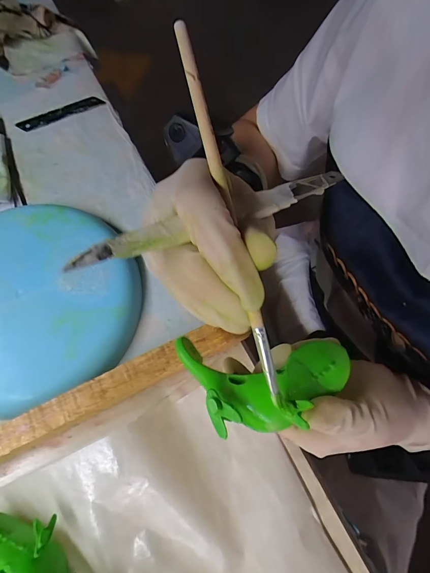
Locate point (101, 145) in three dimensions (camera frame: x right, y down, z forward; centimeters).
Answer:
(-12.3, -15.4, 33.7)

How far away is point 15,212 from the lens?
293mm

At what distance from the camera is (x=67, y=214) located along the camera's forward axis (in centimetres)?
28.6

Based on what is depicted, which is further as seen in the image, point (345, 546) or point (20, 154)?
point (20, 154)

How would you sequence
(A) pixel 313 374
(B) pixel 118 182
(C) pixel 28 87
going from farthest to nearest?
(C) pixel 28 87 → (B) pixel 118 182 → (A) pixel 313 374

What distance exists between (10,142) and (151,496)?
365mm

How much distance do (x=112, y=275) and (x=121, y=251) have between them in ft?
0.517

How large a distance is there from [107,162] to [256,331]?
0.917 ft

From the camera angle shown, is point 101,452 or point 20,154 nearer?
point 101,452

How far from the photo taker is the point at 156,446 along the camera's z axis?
0.708 ft

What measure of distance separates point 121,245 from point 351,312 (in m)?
0.284

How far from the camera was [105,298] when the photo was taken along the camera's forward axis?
0.846 feet

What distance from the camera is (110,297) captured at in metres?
0.259

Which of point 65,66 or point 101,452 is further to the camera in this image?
point 65,66

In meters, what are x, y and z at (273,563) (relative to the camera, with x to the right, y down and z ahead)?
(0.037, 0.175, 0.195)

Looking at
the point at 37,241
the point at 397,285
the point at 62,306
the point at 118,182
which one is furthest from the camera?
the point at 118,182

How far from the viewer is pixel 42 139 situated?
1.103 feet

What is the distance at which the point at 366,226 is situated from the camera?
23.6 cm

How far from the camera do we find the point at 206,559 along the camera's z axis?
0.643 ft

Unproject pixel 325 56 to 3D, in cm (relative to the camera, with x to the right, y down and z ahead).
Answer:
(7.9, -16.5, 22.2)

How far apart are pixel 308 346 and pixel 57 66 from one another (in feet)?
1.397

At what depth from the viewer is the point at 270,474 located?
0.725ft

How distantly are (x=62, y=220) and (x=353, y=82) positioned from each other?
0.254m
